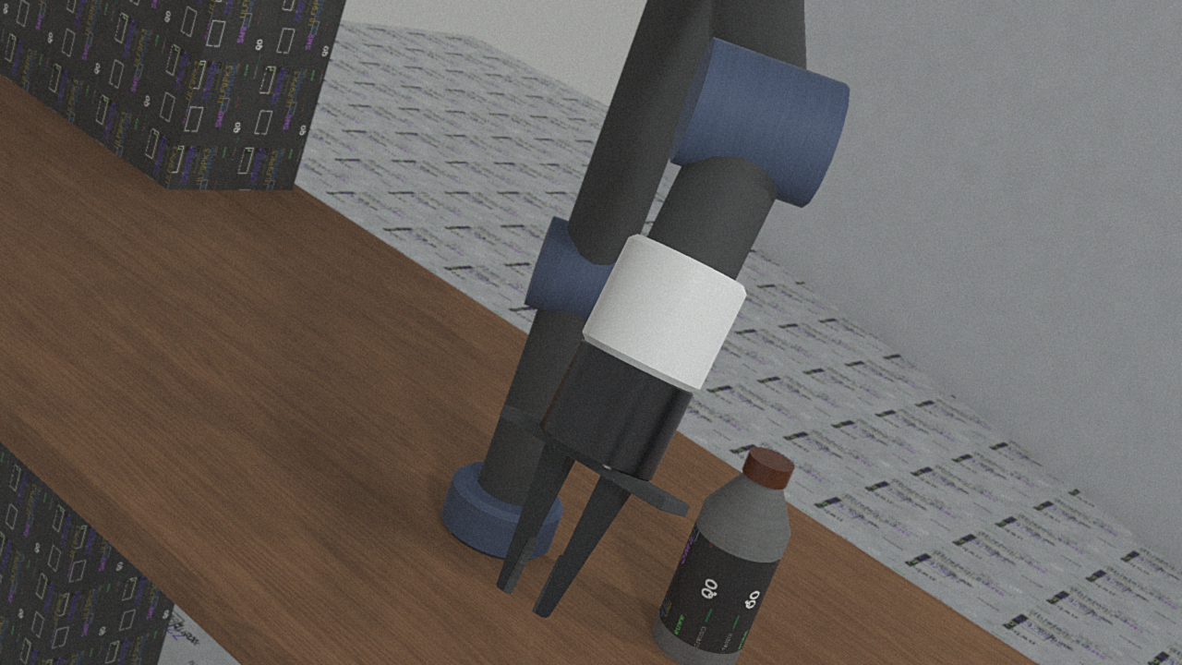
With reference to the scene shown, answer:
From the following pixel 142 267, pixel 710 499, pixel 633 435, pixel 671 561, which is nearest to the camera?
pixel 633 435

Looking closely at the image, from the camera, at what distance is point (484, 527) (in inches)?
39.86

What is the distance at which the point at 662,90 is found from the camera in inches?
36.08

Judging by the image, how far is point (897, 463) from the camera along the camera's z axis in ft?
12.186

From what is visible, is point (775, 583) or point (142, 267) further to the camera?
point (142, 267)

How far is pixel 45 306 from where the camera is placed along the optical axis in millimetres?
1143

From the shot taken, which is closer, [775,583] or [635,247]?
[635,247]

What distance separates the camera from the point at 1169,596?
3.515m

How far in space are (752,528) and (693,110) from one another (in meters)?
0.349

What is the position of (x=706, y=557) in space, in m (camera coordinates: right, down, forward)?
(0.072, 0.140, 0.958)

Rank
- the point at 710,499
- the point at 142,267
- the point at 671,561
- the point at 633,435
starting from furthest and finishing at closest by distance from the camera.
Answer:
the point at 142,267, the point at 671,561, the point at 710,499, the point at 633,435

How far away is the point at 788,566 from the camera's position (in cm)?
116.1

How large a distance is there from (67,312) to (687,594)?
20.25 inches

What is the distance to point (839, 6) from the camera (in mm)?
4935

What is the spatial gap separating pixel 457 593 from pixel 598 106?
554.7cm

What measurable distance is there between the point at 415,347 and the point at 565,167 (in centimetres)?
400.8

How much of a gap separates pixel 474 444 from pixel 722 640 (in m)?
0.285

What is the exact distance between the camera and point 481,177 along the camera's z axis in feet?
15.751

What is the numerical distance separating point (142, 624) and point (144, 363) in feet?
2.321

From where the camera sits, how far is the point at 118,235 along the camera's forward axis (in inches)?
51.75

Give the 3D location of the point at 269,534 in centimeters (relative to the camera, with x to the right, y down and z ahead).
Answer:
(-19.9, 12.5, 95.5)

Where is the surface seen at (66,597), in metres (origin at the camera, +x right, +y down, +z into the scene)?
(-0.548, 0.277, 1.614)

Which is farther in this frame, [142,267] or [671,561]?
[142,267]
